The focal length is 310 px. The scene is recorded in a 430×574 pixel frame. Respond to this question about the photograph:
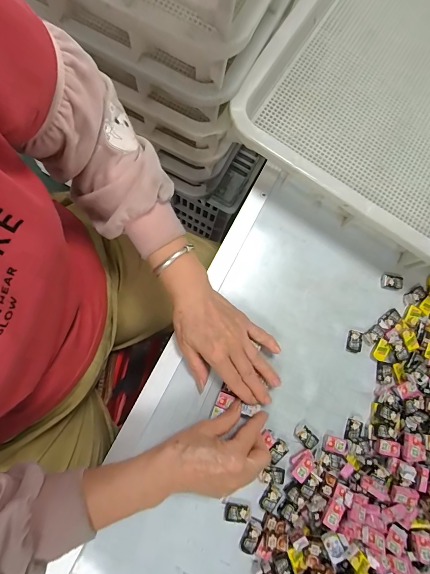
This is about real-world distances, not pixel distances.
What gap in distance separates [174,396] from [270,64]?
448mm

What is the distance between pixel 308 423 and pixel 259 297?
16.6cm

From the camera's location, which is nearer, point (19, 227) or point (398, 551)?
point (19, 227)

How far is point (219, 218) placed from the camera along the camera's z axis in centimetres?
77.5

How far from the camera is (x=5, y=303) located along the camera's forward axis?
225 mm

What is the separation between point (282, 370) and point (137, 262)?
247 mm

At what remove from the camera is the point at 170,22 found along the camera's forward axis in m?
0.303

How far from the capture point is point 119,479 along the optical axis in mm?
289

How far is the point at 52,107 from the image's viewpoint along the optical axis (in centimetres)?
24.8

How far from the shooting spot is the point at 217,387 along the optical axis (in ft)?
1.249

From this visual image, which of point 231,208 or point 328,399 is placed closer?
point 328,399

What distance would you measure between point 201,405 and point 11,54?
35.8 cm

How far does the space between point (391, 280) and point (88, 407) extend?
1.548ft

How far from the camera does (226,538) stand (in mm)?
353

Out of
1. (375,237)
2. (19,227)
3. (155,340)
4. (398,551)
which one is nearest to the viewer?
(19,227)

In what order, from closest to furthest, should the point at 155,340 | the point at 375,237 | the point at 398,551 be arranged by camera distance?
the point at 398,551 < the point at 375,237 < the point at 155,340

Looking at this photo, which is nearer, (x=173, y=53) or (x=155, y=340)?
(x=173, y=53)

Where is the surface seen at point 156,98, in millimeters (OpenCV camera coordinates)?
(-80, -257, 430)

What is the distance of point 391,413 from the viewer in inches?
15.24

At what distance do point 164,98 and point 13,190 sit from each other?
0.294 meters

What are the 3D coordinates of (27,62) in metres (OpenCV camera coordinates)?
(-0.124, -0.148, 0.207)

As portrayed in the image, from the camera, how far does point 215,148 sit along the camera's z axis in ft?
1.595

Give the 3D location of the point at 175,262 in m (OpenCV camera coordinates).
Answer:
(-0.044, -0.027, 0.344)
